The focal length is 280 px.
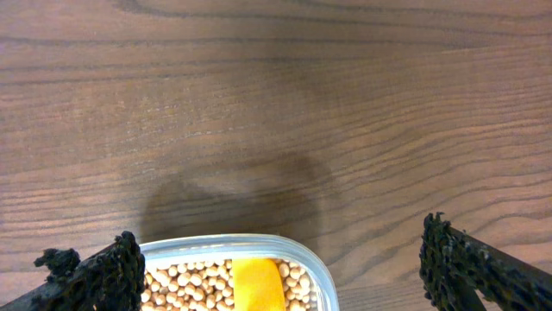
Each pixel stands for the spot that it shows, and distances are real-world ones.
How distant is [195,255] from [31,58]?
0.212 m

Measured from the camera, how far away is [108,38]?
8.97 inches

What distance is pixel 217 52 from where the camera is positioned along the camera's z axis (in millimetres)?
233

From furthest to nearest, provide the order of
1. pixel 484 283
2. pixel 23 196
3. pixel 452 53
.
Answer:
1. pixel 452 53
2. pixel 23 196
3. pixel 484 283

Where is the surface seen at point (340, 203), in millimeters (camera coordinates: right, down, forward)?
(57, 42, 239)

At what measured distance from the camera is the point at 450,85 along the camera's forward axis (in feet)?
0.807

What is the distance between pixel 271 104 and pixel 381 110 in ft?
0.314

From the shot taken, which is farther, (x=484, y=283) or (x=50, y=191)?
(x=50, y=191)

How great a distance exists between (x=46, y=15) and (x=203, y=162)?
175 millimetres

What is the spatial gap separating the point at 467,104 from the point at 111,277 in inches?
11.32

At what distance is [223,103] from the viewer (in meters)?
0.233

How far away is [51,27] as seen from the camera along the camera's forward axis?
8.86 inches

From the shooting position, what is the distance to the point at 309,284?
0.183m

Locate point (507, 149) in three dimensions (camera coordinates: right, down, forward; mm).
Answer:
(210, -4, 249)

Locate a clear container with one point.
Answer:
(233, 244)

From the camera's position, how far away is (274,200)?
0.771 ft

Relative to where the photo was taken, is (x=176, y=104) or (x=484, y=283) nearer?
(x=484, y=283)

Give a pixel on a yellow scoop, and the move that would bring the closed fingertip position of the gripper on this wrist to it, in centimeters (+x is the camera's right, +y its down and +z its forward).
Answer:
[257,285], offset (-0.9, 4.4, 7.3)

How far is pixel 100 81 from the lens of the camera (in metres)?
0.227
